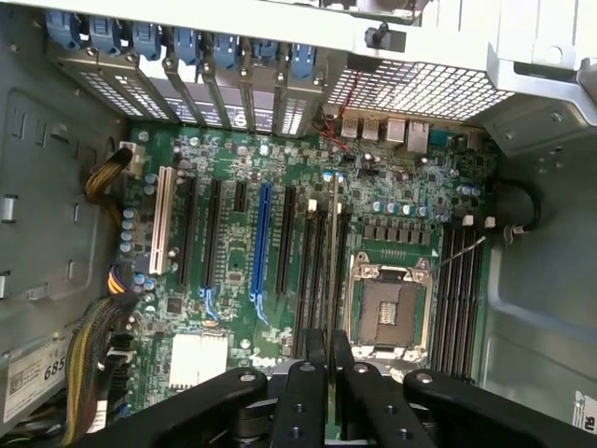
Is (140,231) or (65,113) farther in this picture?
(140,231)

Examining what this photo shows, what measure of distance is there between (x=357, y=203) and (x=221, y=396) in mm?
250

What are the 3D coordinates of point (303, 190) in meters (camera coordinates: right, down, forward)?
(0.005, -0.032, 0.317)

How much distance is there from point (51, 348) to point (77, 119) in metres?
0.148

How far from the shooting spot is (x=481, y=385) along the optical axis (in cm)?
32.3

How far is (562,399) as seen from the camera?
0.242 metres

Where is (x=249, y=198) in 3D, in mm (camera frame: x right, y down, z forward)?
(-41, -25, 313)

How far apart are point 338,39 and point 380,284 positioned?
0.693 feet

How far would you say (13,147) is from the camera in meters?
0.179

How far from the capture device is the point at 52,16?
0.177 m

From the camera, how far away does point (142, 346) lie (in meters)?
0.304

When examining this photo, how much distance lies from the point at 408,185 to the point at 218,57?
0.200 metres

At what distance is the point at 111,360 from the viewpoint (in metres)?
0.285

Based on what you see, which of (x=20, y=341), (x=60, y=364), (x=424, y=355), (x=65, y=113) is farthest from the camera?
(x=424, y=355)

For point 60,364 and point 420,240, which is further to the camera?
point 420,240

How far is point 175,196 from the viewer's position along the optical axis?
0.307 metres

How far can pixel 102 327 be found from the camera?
223 mm

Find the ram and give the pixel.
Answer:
[335, 253]
